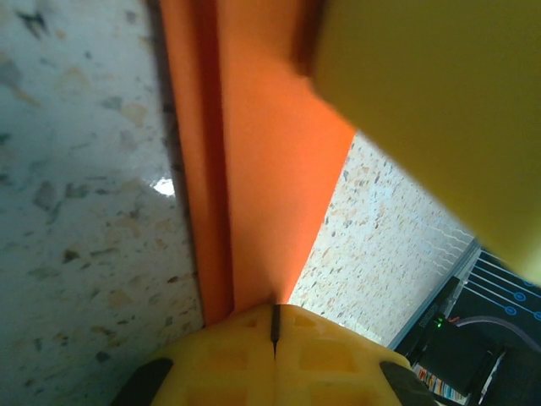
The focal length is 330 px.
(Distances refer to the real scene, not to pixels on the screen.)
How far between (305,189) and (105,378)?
0.183 feet

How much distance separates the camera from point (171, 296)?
64 millimetres

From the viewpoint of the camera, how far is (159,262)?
5.8cm

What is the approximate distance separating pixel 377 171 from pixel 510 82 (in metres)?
0.08

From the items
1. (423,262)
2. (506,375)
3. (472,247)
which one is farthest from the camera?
(472,247)

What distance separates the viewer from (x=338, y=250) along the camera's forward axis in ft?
0.38

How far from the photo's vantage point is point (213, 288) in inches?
2.75

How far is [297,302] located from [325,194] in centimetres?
4.2

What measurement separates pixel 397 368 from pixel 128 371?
0.169ft

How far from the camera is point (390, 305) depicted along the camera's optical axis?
22.2 centimetres

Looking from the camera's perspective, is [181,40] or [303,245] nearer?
[181,40]

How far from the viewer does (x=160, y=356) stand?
0.07 metres

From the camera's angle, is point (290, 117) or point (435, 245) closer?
point (290, 117)

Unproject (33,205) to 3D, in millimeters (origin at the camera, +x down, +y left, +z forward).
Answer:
(0, 29, 40)

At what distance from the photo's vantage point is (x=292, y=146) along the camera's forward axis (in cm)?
6.7

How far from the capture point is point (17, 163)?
0.04 metres

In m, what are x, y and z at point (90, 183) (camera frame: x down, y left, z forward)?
(-0.002, 0.024, 0.044)

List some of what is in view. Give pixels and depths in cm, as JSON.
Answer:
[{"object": "folded paper", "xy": [262, 169], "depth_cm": 6.3}]
